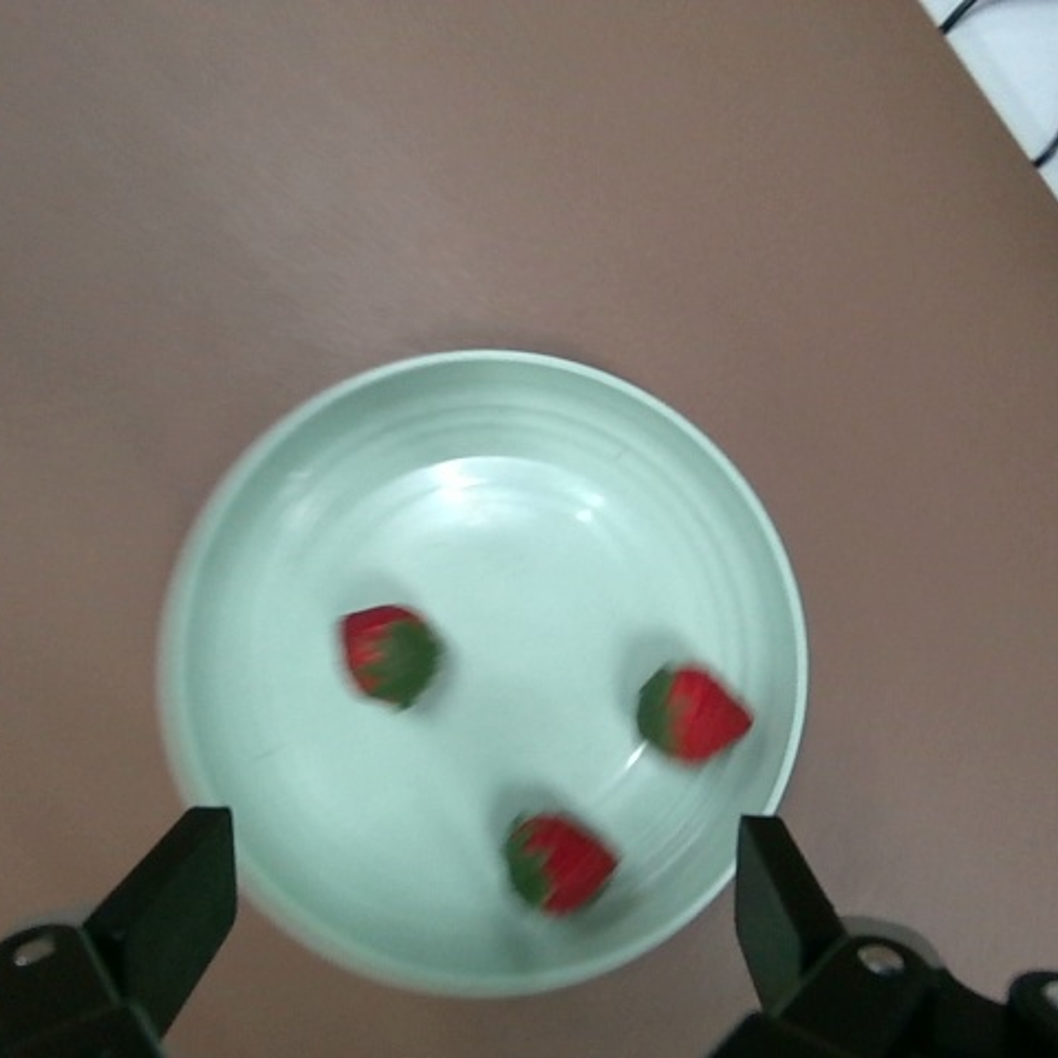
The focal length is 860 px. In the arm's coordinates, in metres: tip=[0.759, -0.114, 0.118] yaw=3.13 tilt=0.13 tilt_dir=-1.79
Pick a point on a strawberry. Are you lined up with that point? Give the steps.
Strawberry: pixel (688, 717)
Where the gripper would land: (501, 739)
Gap right in the image ≈ 0.058 m
Gap up in the image ≈ 0.011 m
Image right, in the arm's axes = (cos(yaw), sin(yaw)) = (cos(3.13), sin(3.13)) = (-1.000, 0.012)
Image up, in the arm's axes = (-sin(yaw), cos(yaw)) = (-0.012, -1.000)
Move = gap right × image right + gap up × image up = 0.058 × (-1.000, 0.012) + 0.011 × (-0.012, -1.000) = (-0.058, -0.010) m
Target = tip + move = (0.759, -0.114) + (-0.058, -0.010) = (0.701, -0.124) m
Length of the move = √((-0.058)² + (-0.010)²) = 0.059 m
Lined up (within 0.02 m)? 0.059 ≥ 0.02, so no
